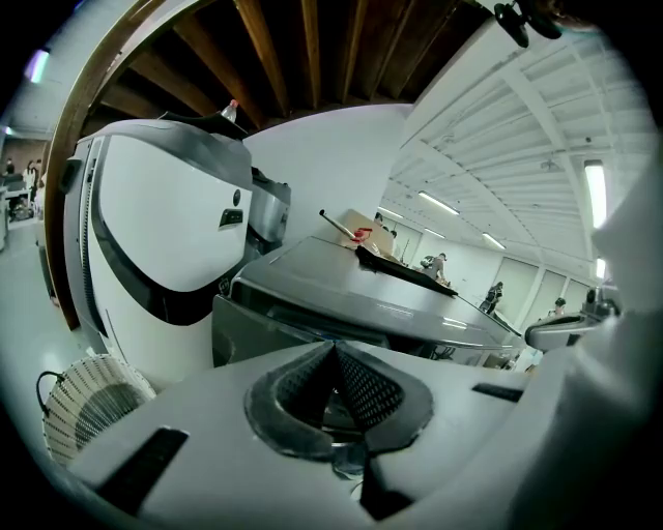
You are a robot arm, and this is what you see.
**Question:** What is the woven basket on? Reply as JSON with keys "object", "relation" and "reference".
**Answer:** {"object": "woven basket", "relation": "on", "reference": "floor"}

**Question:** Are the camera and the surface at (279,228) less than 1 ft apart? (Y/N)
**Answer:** N.

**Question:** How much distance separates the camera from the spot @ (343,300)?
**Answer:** 0.5 ft.

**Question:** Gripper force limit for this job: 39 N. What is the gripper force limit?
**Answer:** The gripper force limit is 39 N.

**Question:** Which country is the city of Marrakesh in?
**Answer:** Morocco

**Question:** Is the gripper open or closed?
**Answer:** The gripper looks closed, with its fingers meeting at the tips.

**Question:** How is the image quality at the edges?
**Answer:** The edges are dark and strongly distorted by the wide-angle lens.

